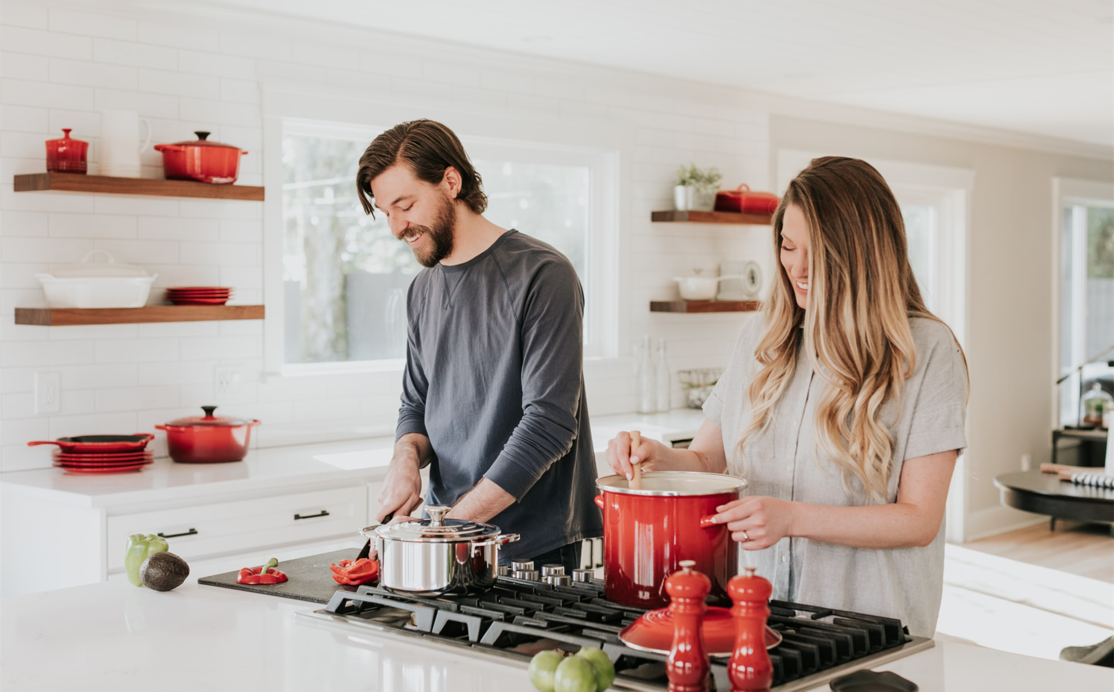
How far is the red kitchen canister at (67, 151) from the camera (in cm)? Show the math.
Endpoints: (68, 128), (68, 172)
True span ≈ 14.0 cm
Span in pixels = 172 − 128 = 44 px
Focal length ≈ 1090 px
Depth = focal length × true span ÷ span in pixels = 1090 × 14.0 ÷ 44 = 346.8 cm
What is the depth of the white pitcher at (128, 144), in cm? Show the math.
Endpoints: (125, 110), (125, 177)
True span ≈ 21.4 cm
Span in pixels = 177 − 110 = 67 px
Depth = focal length × true span ÷ span in pixels = 1090 × 21.4 ÷ 67 = 348.1 cm
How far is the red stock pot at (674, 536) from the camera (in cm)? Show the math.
Endpoints: (596, 484), (746, 484)
True span ≈ 21.6 cm
Span in pixels = 746 − 596 = 150 px
Depth = focal length × true span ÷ span in pixels = 1090 × 21.6 ÷ 150 = 157.0 cm
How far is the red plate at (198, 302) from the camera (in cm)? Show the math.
Endpoints: (170, 301), (227, 301)
True span ≈ 19.1 cm
Span in pixels = 227 − 170 = 57 px
Depth = focal length × true span ÷ span in pixels = 1090 × 19.1 ÷ 57 = 365.2 cm
